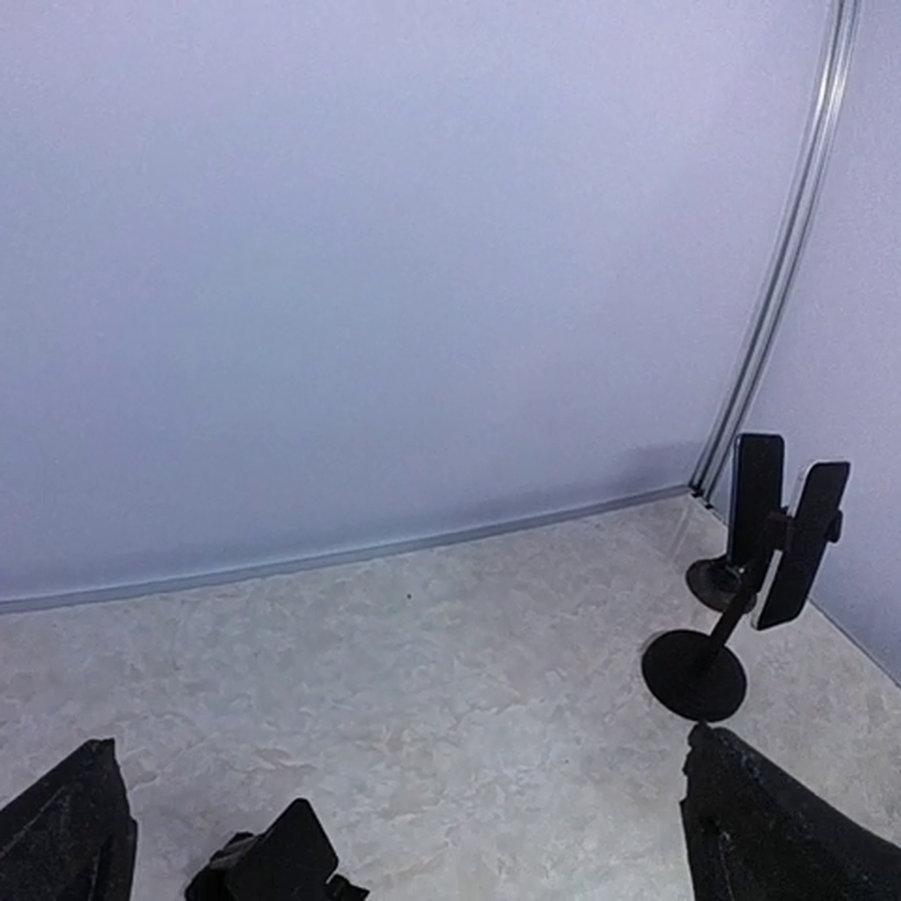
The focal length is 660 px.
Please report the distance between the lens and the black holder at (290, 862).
310 mm.

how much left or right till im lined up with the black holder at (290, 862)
Left 59 mm.

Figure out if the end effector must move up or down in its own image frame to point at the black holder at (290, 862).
Down.

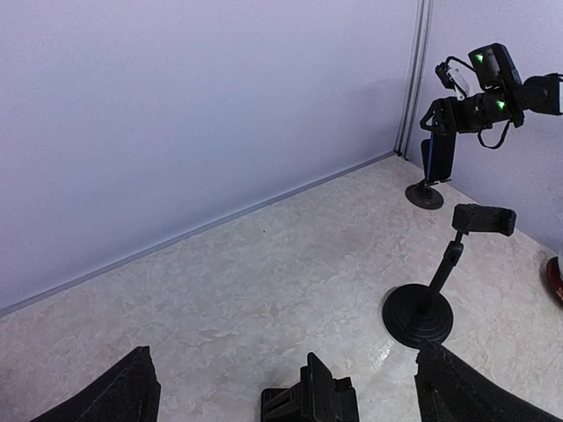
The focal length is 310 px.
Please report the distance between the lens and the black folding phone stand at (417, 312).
409 mm.

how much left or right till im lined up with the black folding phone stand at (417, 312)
Right 197 mm.

